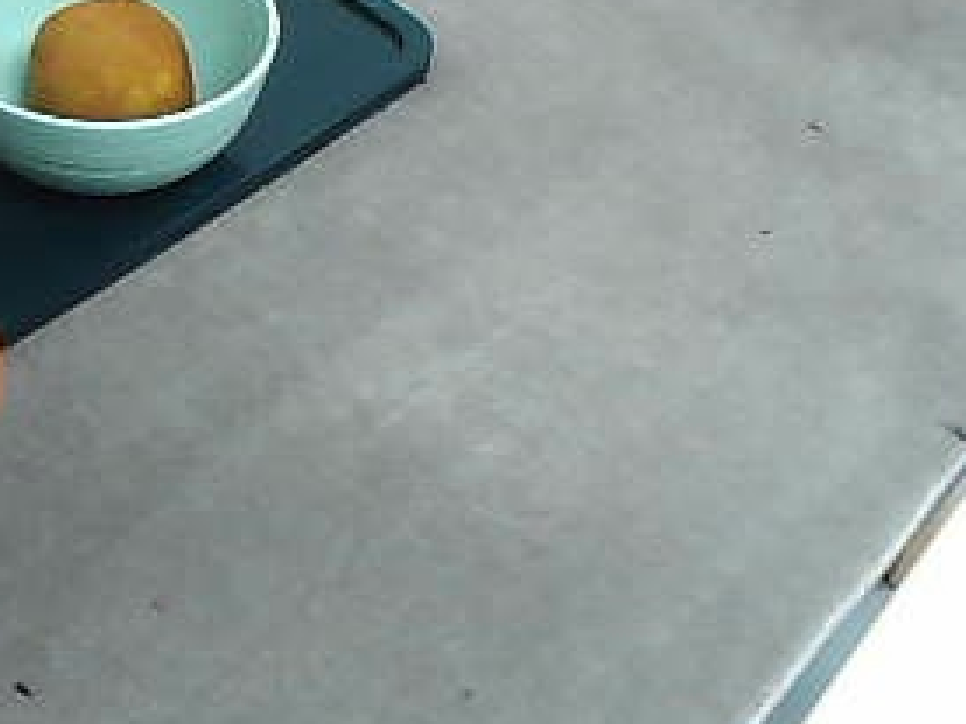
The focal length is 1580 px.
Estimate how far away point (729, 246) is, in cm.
59.9
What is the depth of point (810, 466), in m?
0.529
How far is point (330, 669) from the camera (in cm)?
44.8
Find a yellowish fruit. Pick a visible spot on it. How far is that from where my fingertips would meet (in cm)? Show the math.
Where the fingertips would meet: at (476, 641), depth ≈ 12.3 cm
Yellowish fruit: at (113, 57), depth ≈ 54.3 cm
Forward = object depth - fingertip depth = 54.3 - 12.3 = 42.0 cm
Right of the fingertips ≈ -12.1 cm
Down from the fingertips ≈ -9.9 cm
Distance = sqrt(forward^2 + right^2 + down^2) = sqrt(42.0^2 + (-12.1)^2 + (-9.9)^2) = 44.8 cm
